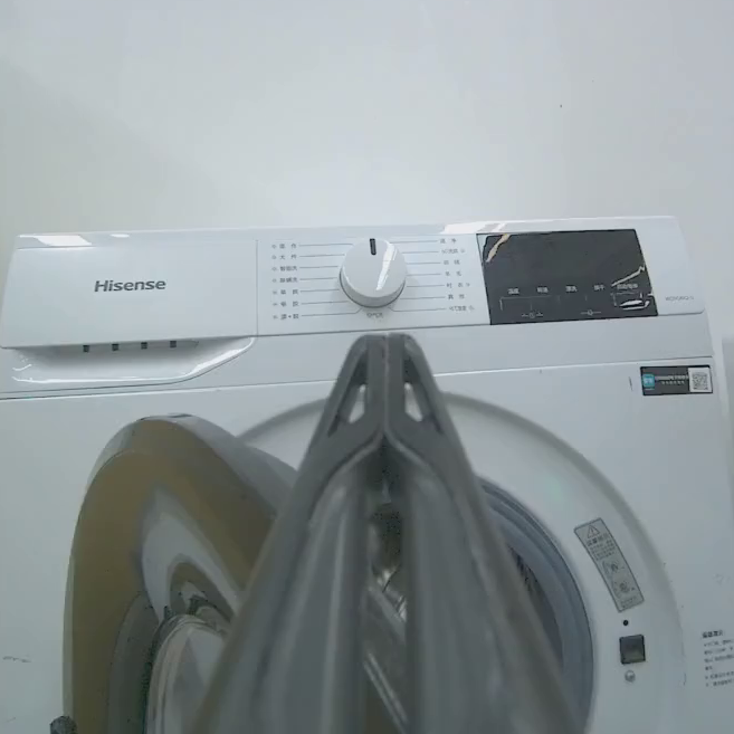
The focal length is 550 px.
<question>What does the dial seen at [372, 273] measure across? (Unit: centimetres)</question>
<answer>5.7 centimetres.</answer>
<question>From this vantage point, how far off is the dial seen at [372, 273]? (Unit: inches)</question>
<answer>18.3 inches.</answer>
